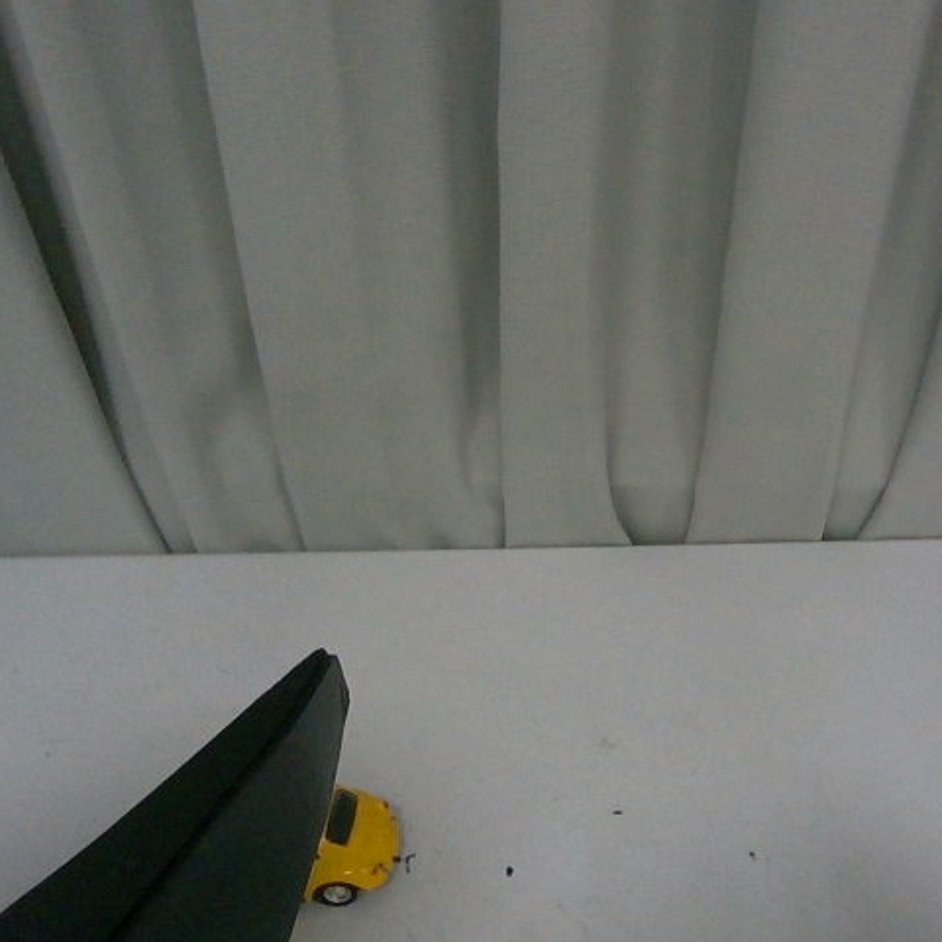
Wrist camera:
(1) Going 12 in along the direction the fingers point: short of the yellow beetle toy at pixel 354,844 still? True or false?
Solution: false
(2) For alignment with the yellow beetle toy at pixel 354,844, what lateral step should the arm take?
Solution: 9.5 cm to the left
